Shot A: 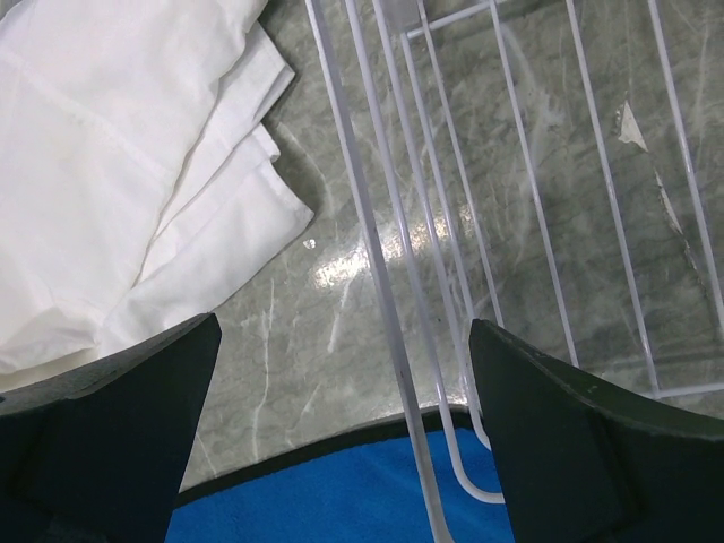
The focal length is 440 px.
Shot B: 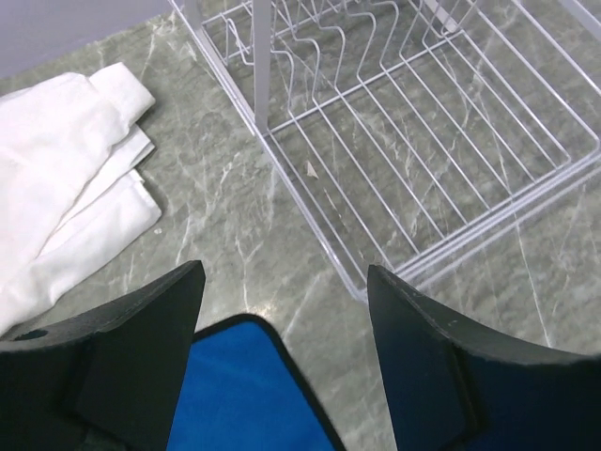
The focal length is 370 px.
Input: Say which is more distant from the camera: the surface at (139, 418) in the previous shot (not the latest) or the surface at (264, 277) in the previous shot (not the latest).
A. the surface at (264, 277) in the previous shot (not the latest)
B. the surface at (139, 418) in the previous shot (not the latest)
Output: A
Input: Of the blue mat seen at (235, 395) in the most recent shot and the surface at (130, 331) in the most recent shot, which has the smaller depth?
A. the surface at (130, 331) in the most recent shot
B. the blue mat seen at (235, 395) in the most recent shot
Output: A
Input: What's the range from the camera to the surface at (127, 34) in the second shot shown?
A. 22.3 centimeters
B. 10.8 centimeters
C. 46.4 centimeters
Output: C
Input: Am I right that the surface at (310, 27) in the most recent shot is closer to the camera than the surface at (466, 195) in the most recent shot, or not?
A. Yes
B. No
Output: B
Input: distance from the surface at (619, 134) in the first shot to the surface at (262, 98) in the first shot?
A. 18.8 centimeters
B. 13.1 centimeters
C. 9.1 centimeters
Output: A
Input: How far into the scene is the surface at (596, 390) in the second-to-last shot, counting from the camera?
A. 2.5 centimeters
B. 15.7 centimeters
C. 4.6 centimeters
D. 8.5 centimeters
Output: D
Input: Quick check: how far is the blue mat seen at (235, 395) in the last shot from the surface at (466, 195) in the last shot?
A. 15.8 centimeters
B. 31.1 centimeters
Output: B
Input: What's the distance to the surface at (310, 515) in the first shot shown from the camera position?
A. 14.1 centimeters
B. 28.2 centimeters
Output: B
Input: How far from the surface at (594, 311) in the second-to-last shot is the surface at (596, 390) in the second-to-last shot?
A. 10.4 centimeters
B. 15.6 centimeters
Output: B
